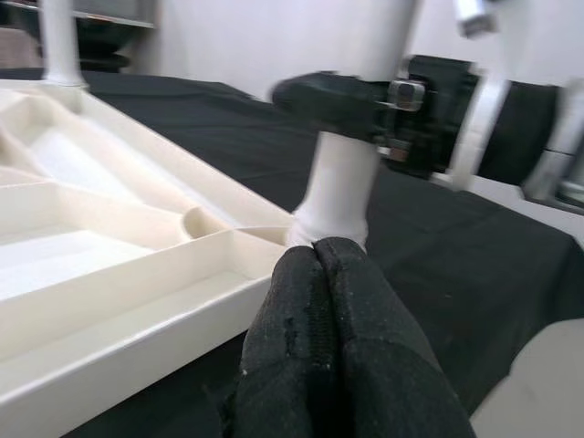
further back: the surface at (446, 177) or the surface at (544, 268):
the surface at (544, 268)
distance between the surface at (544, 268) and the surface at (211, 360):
39.0 cm
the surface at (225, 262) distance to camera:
24.6 cm
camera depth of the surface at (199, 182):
32.1 cm
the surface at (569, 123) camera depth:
15.8 cm
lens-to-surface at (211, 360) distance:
20.0 cm
